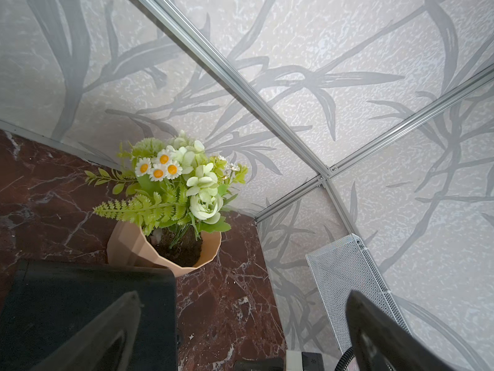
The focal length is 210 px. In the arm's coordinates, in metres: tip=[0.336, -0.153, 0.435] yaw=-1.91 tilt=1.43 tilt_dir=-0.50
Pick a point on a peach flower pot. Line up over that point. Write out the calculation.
Peach flower pot: at (130, 250)
Where the gripper would land: below the image
Gap right in the image ≈ 0.026 m
Gap up in the image ≈ 0.173 m
Image right, in the arm's axes = (cos(yaw), sin(yaw)) = (cos(-1.91), sin(-1.91)) = (-0.333, -0.943)
Image up, in the arm's axes = (-sin(yaw), cos(yaw)) = (0.943, -0.333)
Move = gap right * image right + gap up * image up = 0.026 * (-0.333, -0.943) + 0.173 * (0.943, -0.333) = (0.154, -0.082) m
Target = tip + move = (0.336, -0.153) + (0.154, -0.082) = (0.490, -0.235) m
Distance to move = sqrt(0.154^2 + (-0.082)^2) = 0.174 m
Lined up already (within 0.02 m)? 0.174 >= 0.02, so no
